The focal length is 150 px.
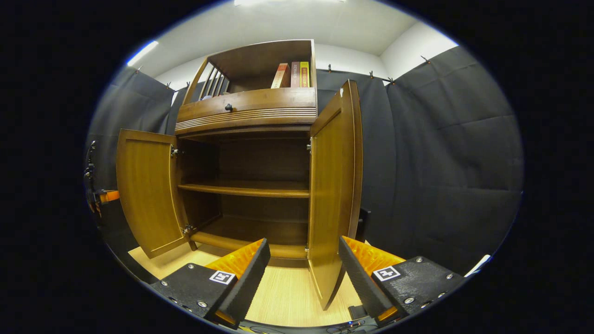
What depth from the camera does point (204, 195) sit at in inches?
25.53

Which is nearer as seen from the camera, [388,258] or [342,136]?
[388,258]

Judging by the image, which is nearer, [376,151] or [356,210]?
[356,210]

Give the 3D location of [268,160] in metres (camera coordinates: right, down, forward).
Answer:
(-0.151, -0.057, 0.752)

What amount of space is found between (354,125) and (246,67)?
36.70 inches

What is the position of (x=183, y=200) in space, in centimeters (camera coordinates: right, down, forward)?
(-49.3, 14.7, 48.6)

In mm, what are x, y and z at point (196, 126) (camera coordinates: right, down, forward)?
(-377, -185, 430)

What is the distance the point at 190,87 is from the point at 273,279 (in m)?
0.992

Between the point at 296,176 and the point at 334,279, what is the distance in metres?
0.601

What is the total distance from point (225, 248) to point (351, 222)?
548 mm

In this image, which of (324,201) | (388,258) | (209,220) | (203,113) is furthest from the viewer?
(209,220)

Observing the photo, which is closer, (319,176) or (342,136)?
(342,136)

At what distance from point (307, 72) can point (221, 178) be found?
74.6 cm

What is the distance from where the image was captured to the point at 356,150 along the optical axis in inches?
5.68

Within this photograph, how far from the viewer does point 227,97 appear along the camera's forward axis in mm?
429

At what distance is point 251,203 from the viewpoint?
0.774 meters

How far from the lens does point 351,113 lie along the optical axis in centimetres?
14.5

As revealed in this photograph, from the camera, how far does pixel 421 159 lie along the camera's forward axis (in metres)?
0.703

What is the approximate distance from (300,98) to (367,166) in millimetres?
709

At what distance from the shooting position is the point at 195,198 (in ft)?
1.861

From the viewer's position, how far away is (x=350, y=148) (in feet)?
0.503

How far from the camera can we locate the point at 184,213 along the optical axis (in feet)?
1.560

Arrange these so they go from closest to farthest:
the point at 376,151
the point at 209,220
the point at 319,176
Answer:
the point at 319,176, the point at 209,220, the point at 376,151
